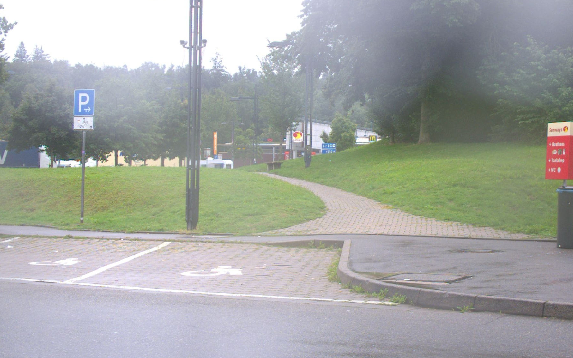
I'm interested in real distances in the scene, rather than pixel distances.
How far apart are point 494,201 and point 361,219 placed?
4.84 metres

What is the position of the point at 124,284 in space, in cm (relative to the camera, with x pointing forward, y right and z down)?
(1450, -213, 138)

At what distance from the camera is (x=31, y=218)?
27881mm

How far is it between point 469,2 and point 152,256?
81.3 ft

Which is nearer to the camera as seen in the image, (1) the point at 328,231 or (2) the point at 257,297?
(2) the point at 257,297

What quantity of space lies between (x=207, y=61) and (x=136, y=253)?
5.68 meters

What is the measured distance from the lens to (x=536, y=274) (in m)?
13.7

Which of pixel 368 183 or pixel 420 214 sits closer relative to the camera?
pixel 420 214

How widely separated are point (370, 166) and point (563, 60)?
8108 mm

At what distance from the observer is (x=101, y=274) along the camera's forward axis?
1585cm

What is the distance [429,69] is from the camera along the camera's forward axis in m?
48.2

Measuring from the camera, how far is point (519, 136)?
142 feet

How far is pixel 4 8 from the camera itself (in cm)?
5475

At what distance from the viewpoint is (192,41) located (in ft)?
75.8

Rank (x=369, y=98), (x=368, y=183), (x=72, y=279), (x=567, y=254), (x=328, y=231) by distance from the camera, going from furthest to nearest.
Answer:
1. (x=369, y=98)
2. (x=368, y=183)
3. (x=328, y=231)
4. (x=567, y=254)
5. (x=72, y=279)

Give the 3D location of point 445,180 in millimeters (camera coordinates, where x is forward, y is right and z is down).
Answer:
(30285, 4355, 32)

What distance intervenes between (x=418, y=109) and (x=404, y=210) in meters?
25.4

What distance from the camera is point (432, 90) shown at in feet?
150

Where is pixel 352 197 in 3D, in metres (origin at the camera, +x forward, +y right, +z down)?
(30.39, 1.82, 0.51)

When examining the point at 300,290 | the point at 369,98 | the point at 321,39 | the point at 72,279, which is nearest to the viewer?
the point at 300,290

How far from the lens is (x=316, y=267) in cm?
1633

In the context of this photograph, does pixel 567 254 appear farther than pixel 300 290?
Yes

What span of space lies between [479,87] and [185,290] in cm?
3719
